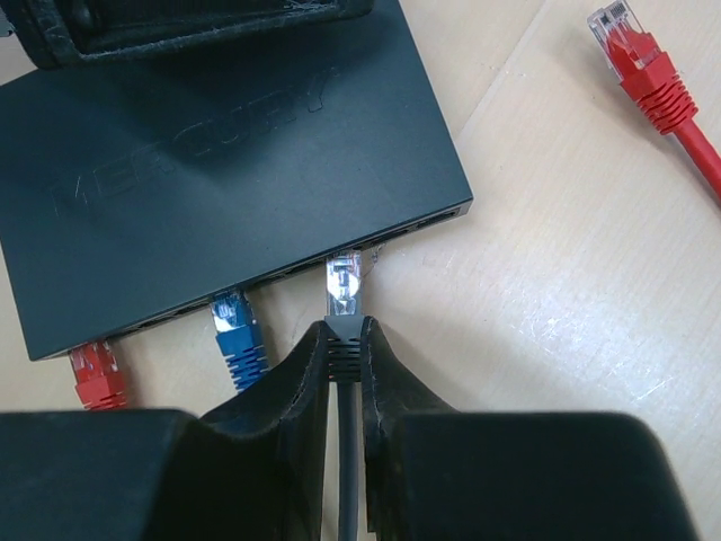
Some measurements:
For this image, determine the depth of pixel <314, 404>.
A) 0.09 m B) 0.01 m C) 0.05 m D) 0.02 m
A
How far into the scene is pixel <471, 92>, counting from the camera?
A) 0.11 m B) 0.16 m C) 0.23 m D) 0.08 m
B
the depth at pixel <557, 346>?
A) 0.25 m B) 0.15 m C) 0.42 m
B
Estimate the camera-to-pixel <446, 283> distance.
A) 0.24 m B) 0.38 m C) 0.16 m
C
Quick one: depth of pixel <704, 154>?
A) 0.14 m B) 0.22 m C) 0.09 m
A
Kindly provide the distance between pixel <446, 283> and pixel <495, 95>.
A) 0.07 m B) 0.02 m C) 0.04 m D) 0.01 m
A
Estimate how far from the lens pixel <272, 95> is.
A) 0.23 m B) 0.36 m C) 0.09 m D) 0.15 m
D
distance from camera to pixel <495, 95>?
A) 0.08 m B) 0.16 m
B
